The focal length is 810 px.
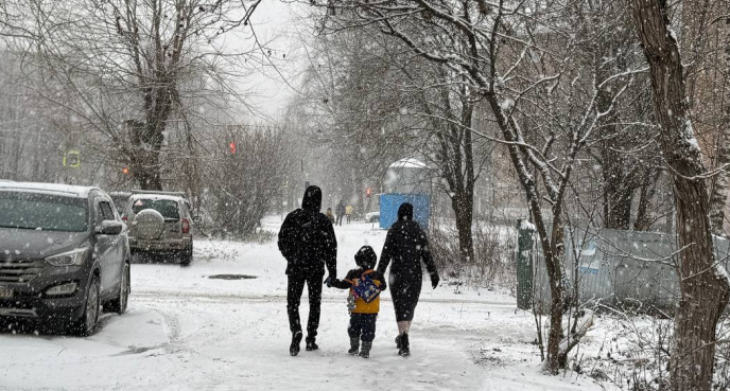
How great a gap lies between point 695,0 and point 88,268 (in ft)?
32.3

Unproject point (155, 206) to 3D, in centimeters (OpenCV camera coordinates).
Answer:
(-565, 29, 2180)

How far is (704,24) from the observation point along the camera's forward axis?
1212cm

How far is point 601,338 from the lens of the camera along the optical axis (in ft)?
36.9

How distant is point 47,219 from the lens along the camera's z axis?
1075 cm

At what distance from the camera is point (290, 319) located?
940 cm

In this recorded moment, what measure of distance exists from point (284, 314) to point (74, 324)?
4.10m

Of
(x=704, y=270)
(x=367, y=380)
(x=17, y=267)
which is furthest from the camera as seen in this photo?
(x=17, y=267)

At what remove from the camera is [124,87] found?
24.8m

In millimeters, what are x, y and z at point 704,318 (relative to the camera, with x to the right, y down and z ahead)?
(2234, 811, 5252)

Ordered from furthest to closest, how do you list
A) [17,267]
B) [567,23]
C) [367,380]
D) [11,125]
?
[11,125] > [567,23] > [17,267] > [367,380]

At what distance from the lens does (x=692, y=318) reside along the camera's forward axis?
5304mm

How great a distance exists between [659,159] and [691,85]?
7.03ft

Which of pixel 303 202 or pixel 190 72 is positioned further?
pixel 190 72

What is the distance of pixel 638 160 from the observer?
46.3ft

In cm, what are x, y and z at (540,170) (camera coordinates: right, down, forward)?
(175, -25, 800)

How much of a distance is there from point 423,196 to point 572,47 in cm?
2097

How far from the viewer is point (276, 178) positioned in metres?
33.8

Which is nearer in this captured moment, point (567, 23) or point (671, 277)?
point (567, 23)

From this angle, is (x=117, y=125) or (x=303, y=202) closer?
(x=303, y=202)

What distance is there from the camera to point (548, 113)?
888 centimetres

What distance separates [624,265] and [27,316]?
394 inches

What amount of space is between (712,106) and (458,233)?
8189mm
